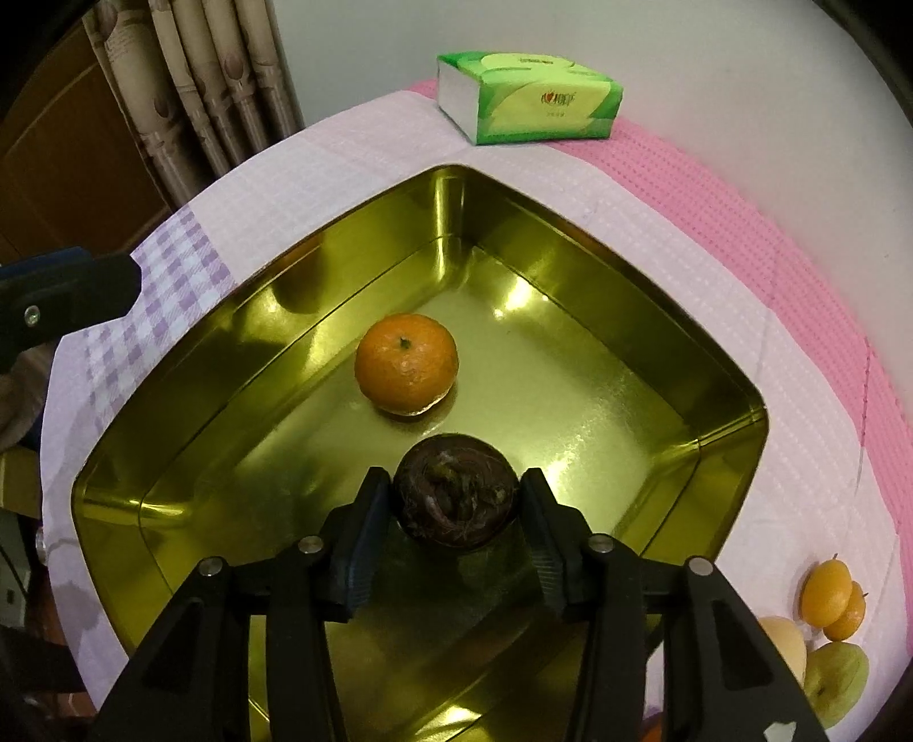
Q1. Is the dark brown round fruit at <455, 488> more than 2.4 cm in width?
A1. yes

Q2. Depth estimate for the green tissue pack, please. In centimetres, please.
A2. 17.9 cm

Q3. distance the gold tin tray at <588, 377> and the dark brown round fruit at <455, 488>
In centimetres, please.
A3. 8.0 cm

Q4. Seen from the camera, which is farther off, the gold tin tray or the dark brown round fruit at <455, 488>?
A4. the gold tin tray

